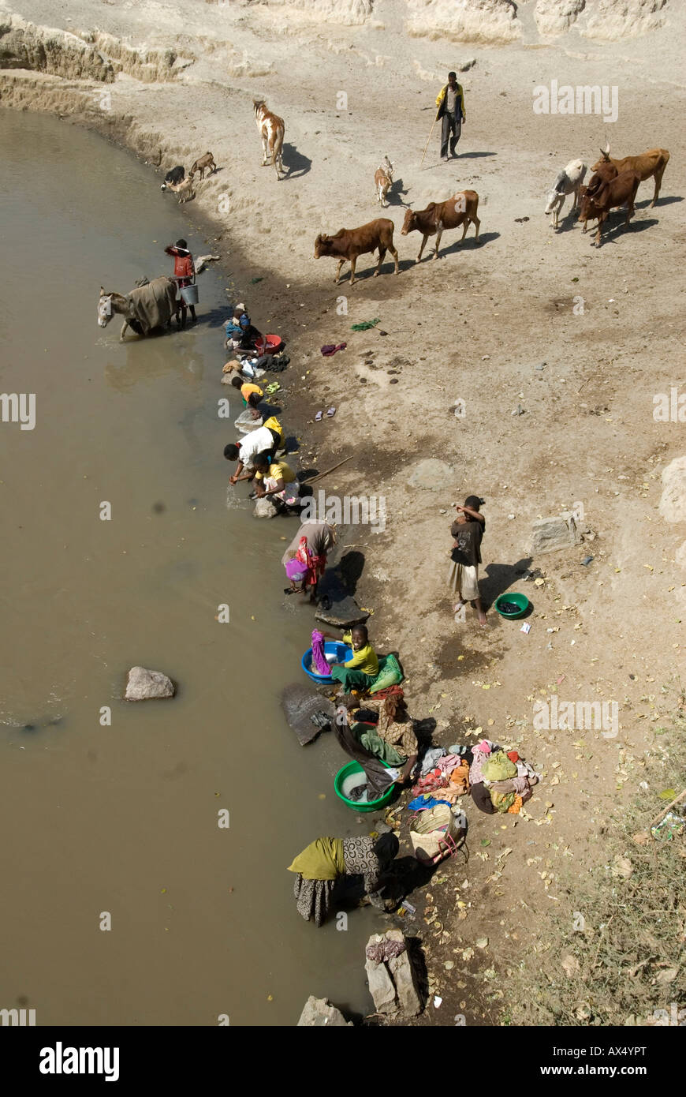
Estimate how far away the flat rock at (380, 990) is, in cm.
569.5
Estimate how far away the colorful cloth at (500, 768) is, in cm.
679.7
